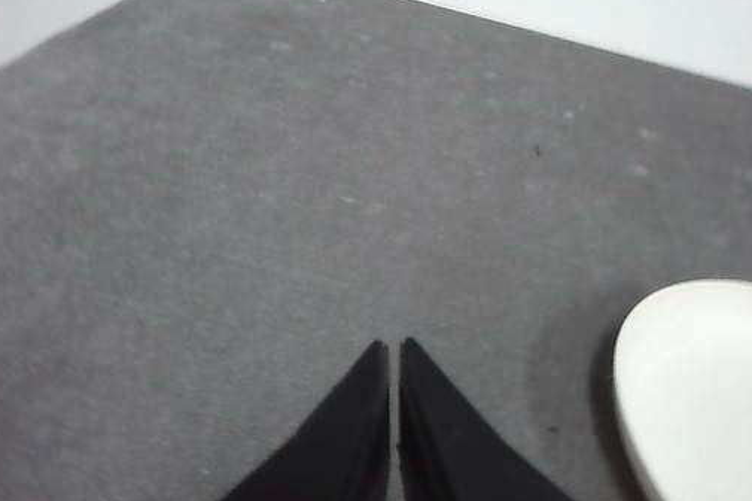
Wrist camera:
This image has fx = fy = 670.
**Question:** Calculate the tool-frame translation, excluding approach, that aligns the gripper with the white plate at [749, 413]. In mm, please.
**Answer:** 157 millimeters right; 126 millimeters down

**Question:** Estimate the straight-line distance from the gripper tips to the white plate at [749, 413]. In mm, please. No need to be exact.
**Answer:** 248 millimeters

